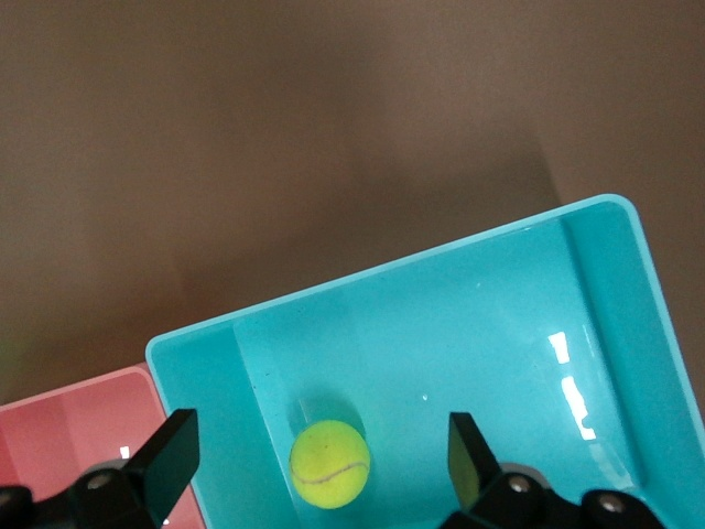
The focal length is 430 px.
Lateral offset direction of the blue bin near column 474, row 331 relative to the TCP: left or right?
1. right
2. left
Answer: 1.
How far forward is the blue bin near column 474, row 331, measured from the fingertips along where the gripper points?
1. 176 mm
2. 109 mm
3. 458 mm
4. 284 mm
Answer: 1.
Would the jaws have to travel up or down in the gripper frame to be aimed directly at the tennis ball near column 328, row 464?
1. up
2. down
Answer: 2.
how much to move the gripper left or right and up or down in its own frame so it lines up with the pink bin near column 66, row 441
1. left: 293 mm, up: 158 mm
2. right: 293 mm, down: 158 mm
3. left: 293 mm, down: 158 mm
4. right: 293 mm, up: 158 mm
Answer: 3.
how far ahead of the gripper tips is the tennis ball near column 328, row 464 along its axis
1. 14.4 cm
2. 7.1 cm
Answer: 1.
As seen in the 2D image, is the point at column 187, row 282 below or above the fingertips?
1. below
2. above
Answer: 2.
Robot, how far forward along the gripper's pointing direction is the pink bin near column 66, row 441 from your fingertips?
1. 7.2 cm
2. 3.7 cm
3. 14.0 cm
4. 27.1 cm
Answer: 4.
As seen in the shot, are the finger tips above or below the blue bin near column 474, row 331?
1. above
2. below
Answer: 2.
